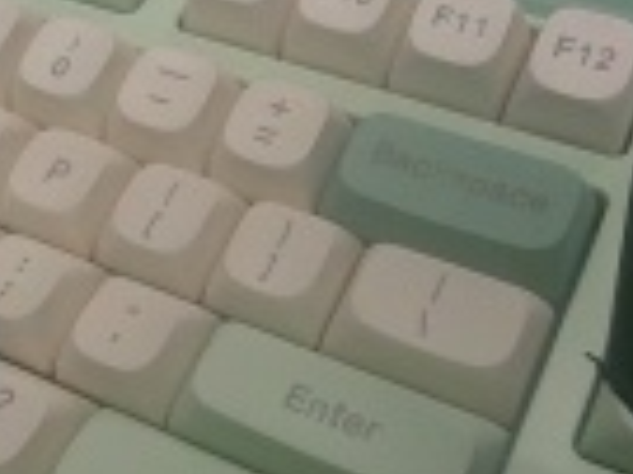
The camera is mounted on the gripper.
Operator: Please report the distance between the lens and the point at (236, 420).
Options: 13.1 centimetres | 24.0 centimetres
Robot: 13.1 centimetres
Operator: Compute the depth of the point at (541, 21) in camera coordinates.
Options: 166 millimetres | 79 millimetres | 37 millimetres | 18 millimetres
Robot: 166 millimetres
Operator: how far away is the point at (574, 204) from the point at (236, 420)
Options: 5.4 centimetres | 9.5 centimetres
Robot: 5.4 centimetres
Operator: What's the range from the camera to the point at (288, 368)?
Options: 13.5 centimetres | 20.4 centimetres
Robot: 13.5 centimetres
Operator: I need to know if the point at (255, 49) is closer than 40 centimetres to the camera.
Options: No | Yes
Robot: Yes
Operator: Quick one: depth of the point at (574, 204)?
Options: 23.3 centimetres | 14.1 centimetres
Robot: 14.1 centimetres
